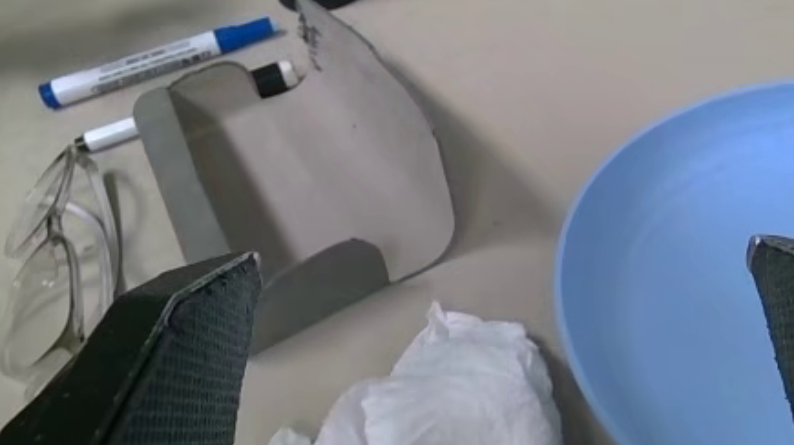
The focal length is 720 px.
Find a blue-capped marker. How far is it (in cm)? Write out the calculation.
Location: (81, 84)
Edges: (41, 98), (272, 24)
Span in pixels = √((272 − 41)² + (98 − 24)²) = 243 px
True span ≈ 12.9 cm
Depth = focal length × true span ÷ span in pixels = 720 × 12.9 ÷ 243 = 38.2 cm
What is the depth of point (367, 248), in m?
0.24
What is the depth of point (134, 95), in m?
0.39
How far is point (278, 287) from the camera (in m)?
0.23
